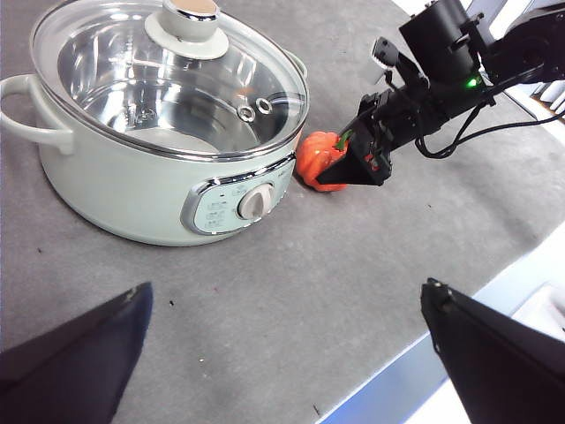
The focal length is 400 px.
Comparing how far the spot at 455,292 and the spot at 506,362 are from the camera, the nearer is the spot at 506,362.
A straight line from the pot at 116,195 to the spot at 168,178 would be 5.5 centimeters long.
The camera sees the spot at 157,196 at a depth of 33.0 centimeters.
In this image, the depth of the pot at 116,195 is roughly 33.7 centimeters.
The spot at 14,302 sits 32.9 centimeters from the camera.
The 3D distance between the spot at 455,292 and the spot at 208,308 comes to 29.3 centimeters.
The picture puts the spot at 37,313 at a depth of 33.0 centimeters.
